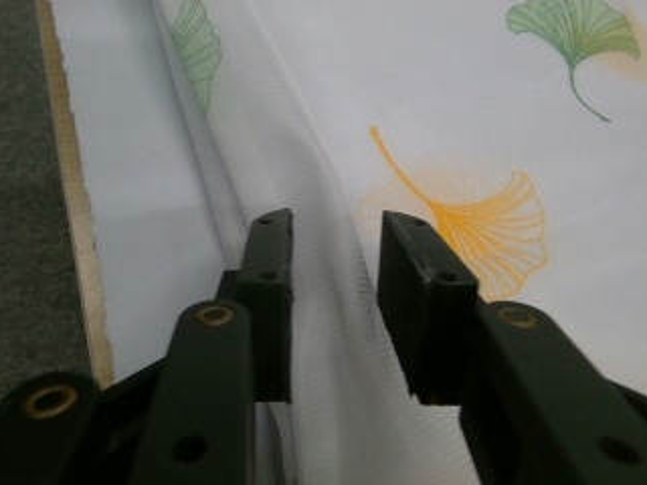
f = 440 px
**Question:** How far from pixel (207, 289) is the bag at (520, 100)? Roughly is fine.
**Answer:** Best guess: 0.13 meters.

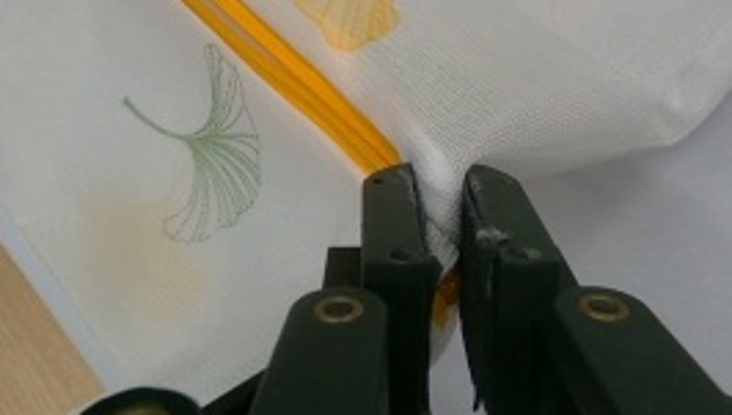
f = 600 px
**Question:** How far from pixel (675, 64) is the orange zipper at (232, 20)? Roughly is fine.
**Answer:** Best guess: 0.12 meters.

